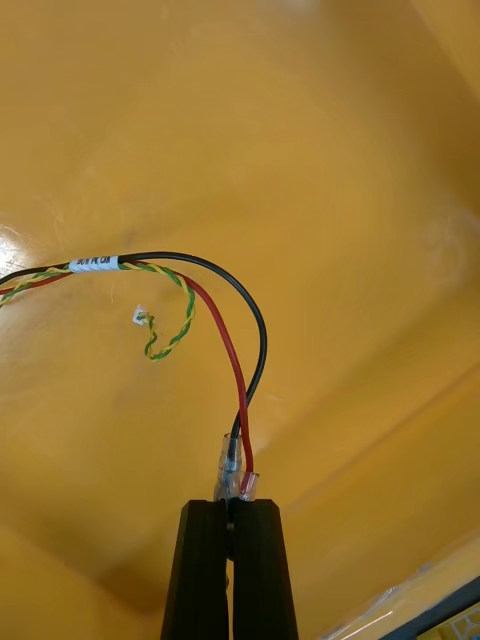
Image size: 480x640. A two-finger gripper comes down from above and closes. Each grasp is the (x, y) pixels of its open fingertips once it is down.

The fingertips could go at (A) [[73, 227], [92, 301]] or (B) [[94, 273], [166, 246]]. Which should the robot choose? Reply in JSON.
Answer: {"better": "A", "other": "slips"}

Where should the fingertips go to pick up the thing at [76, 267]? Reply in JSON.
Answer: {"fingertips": [[125, 222], [135, 298]]}

